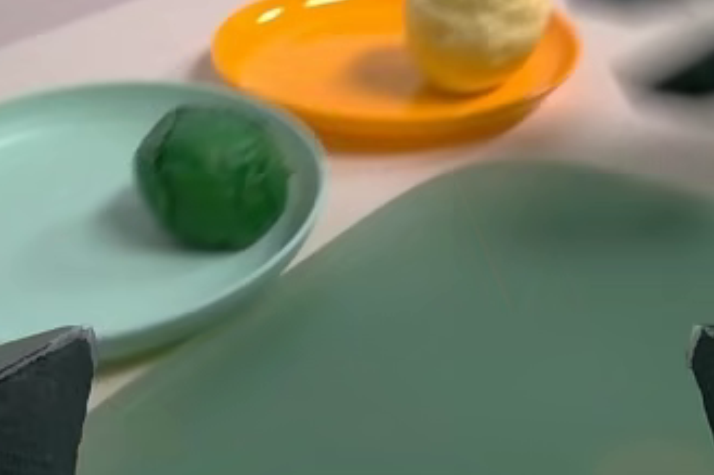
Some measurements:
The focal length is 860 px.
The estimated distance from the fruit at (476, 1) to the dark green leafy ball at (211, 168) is 17.0cm.
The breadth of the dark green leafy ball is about 5.8cm.
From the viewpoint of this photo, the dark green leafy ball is 31.8cm away.
